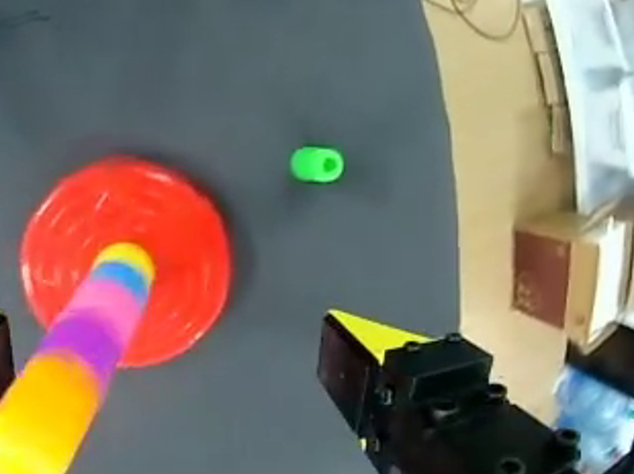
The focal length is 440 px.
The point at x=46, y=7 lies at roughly 10.4 in from the camera.
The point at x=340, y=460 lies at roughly 17.3 in from the camera.
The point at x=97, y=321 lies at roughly 6.7 in from the camera.
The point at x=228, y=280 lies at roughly 13.3 in from the camera.
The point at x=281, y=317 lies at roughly 15.0 in from the camera.
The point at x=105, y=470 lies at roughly 14.3 in from the camera.
